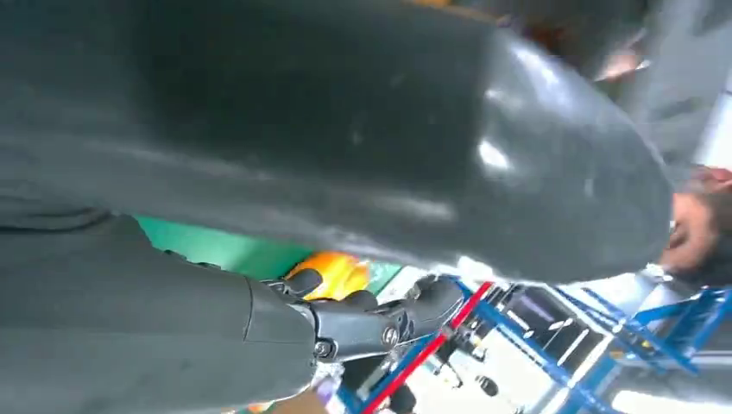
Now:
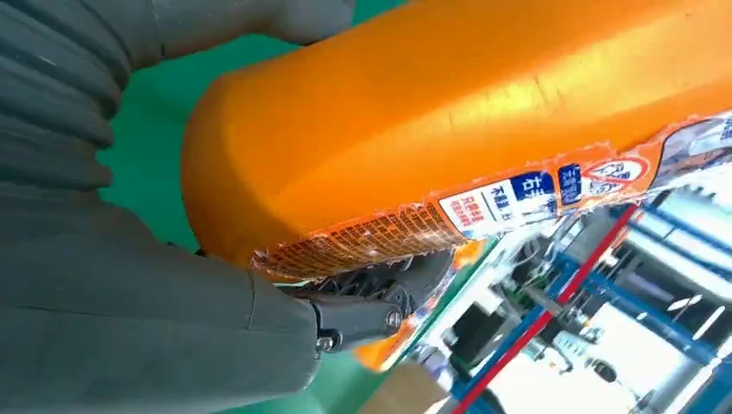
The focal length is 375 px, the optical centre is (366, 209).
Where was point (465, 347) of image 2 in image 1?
[354, 374]
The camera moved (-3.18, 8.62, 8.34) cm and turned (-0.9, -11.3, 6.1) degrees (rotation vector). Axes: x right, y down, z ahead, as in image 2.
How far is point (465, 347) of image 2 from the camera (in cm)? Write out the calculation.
Same point in image 1: (354, 374)
Lens distortion: small
Without the rotation = (354, 374) rotated by (0.9, 11.3, -6.1) degrees = (446, 366)
Shift in x = 446 - 465 = -19 px
Pixels from centre = 446 - 366 = 80 px
Depth = (focal length * move right - pixels from centre * move ahead) / shift = (375 * (-3.18) - 80 * 8.34) / (-19) = (-1192.5 - 667.2) / (-19) = -1859.7 / (-19) = 97.9 cm
